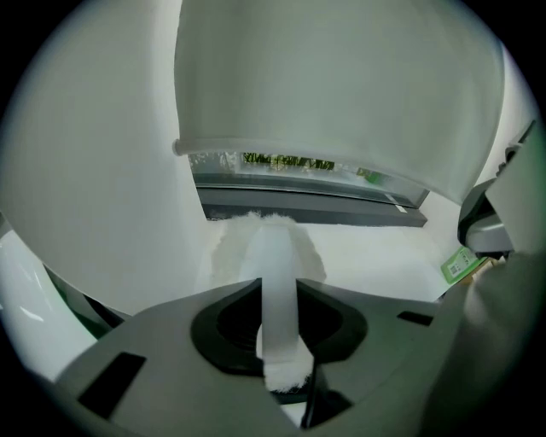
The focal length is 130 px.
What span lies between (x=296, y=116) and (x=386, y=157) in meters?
0.145

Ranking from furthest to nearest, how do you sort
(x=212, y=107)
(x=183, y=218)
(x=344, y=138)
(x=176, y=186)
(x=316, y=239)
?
(x=316, y=239), (x=183, y=218), (x=176, y=186), (x=344, y=138), (x=212, y=107)

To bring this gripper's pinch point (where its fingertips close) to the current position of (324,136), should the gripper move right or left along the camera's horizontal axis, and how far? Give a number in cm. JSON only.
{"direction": "right", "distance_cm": 5.1}

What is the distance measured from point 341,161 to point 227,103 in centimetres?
15.1

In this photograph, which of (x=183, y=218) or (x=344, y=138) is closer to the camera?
(x=344, y=138)

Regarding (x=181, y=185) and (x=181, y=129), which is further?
(x=181, y=185)

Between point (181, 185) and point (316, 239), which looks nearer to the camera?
point (181, 185)

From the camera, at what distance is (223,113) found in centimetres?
11.0

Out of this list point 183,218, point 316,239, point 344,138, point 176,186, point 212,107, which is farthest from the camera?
point 316,239

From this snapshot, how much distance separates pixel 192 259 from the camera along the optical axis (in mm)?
211

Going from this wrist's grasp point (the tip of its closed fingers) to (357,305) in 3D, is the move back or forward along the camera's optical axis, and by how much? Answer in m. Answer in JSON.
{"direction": "back", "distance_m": 0.061}

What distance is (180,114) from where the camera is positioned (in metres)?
0.104

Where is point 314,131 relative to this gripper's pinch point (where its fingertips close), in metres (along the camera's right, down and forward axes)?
(0.038, -0.151, 0.017)

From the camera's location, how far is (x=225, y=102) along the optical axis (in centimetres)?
10.4

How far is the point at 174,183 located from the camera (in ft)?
0.482

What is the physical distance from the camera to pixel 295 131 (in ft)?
0.418

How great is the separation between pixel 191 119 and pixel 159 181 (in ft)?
0.259

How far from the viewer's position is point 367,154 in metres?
0.142

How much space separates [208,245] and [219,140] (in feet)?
0.760

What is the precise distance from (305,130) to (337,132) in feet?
0.122

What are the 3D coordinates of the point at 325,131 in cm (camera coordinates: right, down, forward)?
(5.9, -9.8, 12.5)

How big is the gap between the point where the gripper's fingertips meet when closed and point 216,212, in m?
0.258

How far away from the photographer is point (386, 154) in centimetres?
14.0

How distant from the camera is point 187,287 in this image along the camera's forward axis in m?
0.184

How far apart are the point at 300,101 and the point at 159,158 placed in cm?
16.7

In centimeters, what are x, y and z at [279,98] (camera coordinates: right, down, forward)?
(0.6, -12.2, 10.5)

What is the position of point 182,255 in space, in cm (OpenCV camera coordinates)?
(-14.6, 6.2, 17.7)
